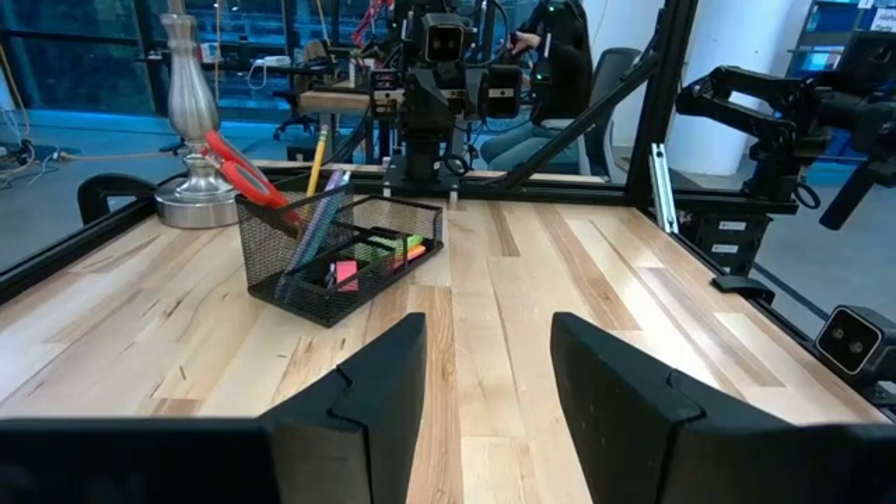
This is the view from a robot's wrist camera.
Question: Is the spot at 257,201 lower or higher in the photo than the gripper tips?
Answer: Higher

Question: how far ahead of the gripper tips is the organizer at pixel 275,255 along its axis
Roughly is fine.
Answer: Approximately 31 centimetres

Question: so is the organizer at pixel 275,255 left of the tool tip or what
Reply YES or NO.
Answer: YES

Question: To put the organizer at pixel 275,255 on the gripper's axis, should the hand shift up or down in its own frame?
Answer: Down

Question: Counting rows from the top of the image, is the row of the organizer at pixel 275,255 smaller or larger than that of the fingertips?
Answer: Smaller

